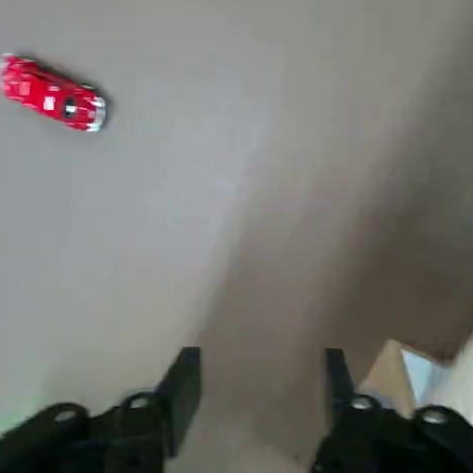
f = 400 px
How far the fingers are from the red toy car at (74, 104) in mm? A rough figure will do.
377 mm

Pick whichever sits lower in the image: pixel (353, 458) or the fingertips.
pixel (353, 458)

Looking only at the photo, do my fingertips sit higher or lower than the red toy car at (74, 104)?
lower

